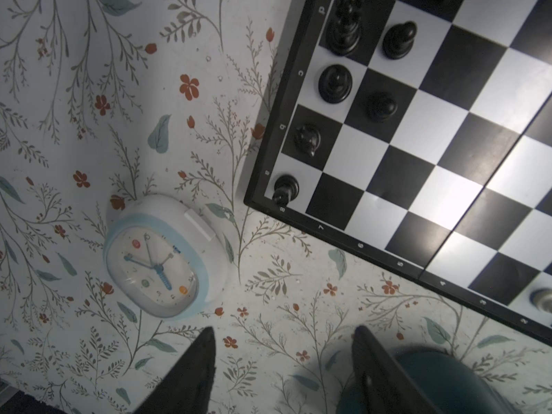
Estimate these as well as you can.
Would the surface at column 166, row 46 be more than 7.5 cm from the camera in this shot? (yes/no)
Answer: Yes.
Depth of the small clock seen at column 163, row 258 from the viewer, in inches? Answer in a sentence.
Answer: The camera is separated from the small clock seen at column 163, row 258 by 7.8 in.
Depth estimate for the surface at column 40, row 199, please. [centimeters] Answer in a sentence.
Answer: The surface at column 40, row 199 has a depth from the camera of 24.5 cm.
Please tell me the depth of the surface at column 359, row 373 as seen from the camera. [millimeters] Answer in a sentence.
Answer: The range from the camera to the surface at column 359, row 373 is 85 mm.
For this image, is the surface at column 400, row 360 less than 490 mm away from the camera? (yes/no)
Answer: Yes.
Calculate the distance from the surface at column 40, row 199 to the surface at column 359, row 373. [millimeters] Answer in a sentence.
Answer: Measured in 3D, the distance from the surface at column 40, row 199 to the surface at column 359, row 373 is 322 mm.
